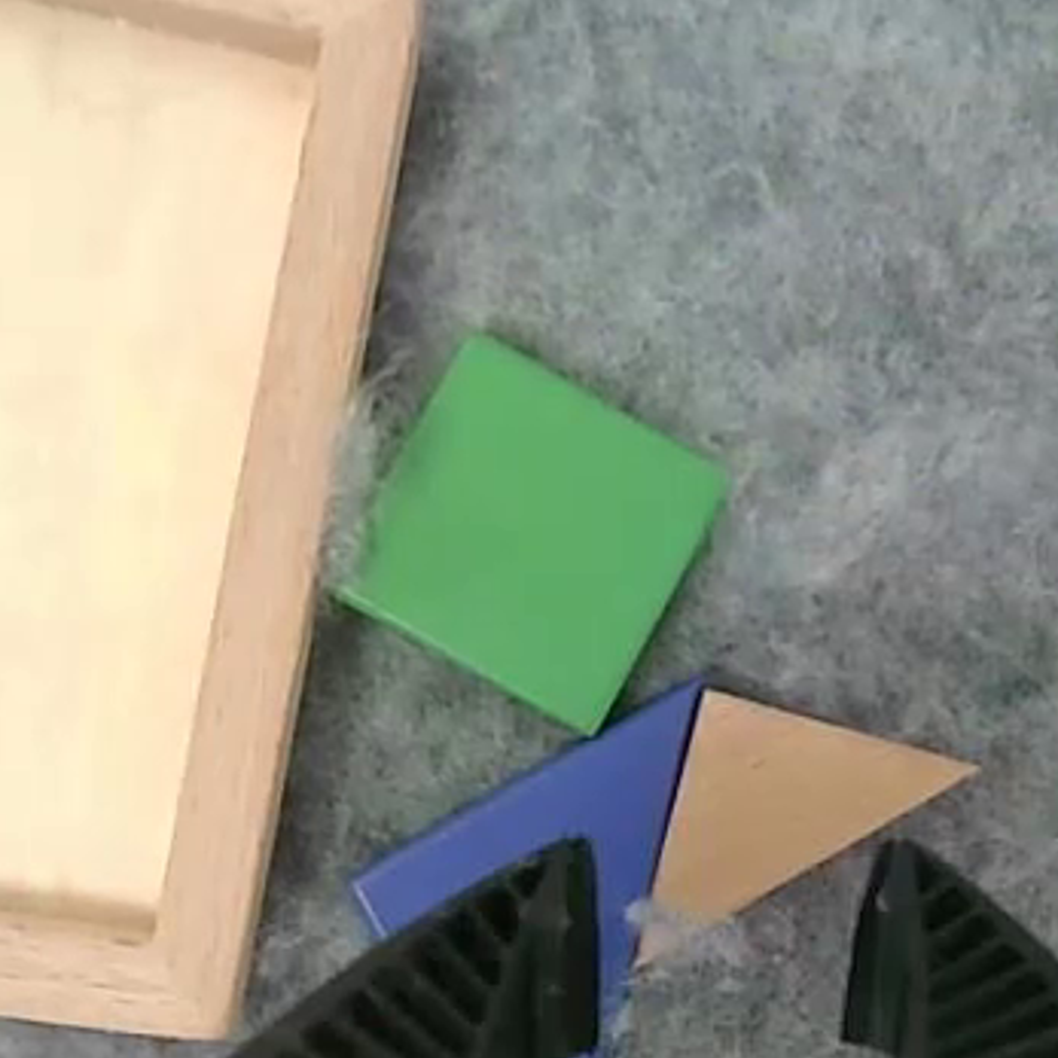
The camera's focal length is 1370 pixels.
<question>A curtain drawn across the picture starting from the right side would cover which first, the blue triangle located at <608, 791> or the small tan triangle located at <782, 791>?</question>
<answer>the small tan triangle</answer>
<question>If you average the pixel positions of the blue triangle located at <608, 791> and the small tan triangle located at <782, 791>, is the result to the left or right of the blue triangle located at <608, 791>?</question>
<answer>right</answer>
<question>Which side of centre would the wooden tray located at <38, 196> appear on in a copy of this photo wrongly mirrored left-to-right twice, right or left?</question>
<answer>left</answer>
